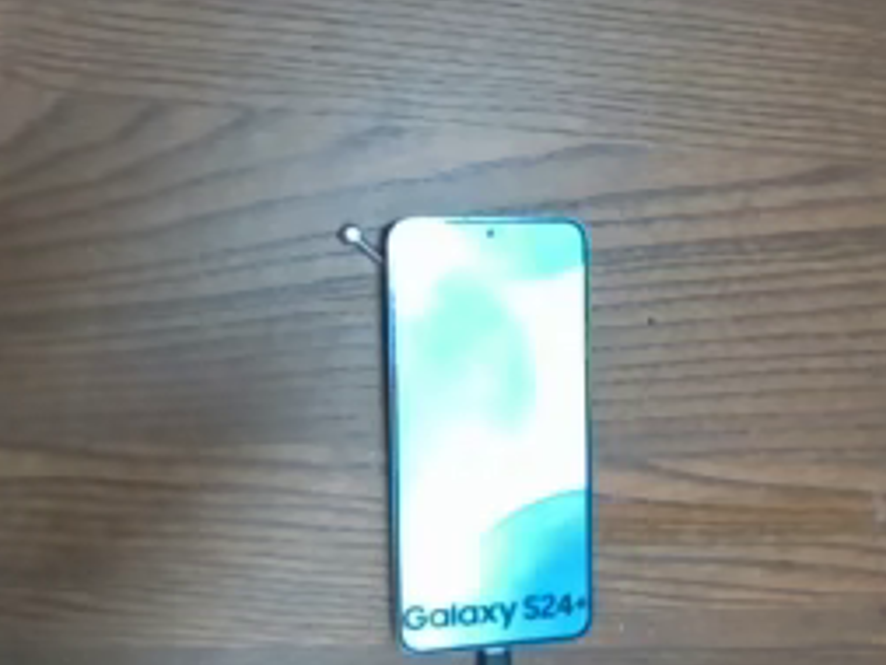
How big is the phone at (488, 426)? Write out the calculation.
Physical size ≈ 15.6 cm
Edges: (485, 217), (493, 644)
Size in pixels = √((493 − 485)² + (644 − 217)²) = 427 px
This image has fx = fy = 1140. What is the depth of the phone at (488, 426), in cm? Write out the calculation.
Distance = focal length × physical size / size in pixels = 1140 × 15.6 / 427 = 41.6 cm
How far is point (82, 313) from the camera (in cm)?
39.6
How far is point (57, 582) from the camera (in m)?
0.396
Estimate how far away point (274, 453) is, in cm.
41.0
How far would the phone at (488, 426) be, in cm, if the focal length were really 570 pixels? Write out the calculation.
Distance = focal length × physical size / size in pixels = 570 × 15.6 / 427 = 20.8 cm
